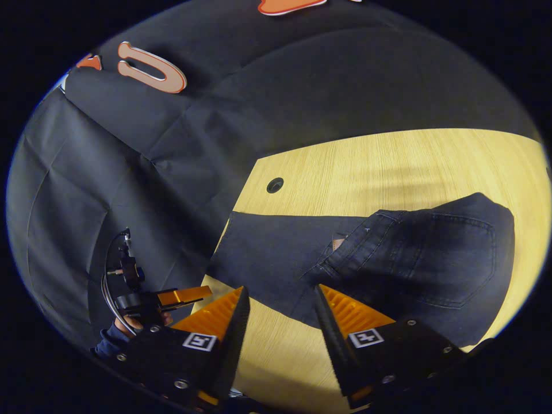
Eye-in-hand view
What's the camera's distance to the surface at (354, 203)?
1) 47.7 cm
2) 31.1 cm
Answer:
2
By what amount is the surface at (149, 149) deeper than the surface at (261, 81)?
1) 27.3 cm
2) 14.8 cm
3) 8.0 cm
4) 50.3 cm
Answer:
1
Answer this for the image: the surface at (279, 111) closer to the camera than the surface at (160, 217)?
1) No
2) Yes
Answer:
2
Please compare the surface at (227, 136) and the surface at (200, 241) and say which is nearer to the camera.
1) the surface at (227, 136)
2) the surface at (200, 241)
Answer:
1
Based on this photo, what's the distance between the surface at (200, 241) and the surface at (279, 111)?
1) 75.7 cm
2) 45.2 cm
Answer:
1
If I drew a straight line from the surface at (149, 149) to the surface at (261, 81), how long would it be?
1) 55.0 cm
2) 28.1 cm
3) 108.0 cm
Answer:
1
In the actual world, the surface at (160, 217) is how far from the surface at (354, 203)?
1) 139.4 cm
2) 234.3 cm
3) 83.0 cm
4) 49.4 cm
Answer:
3
